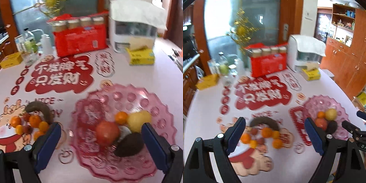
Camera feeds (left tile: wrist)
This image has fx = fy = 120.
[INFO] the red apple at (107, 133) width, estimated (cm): 6.0
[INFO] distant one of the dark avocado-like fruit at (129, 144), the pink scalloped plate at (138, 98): pink scalloped plate
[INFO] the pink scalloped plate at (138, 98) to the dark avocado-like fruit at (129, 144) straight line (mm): 154
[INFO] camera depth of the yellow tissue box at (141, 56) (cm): 50.6
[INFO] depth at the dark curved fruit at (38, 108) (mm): 356
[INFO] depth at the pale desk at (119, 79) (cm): 47.5
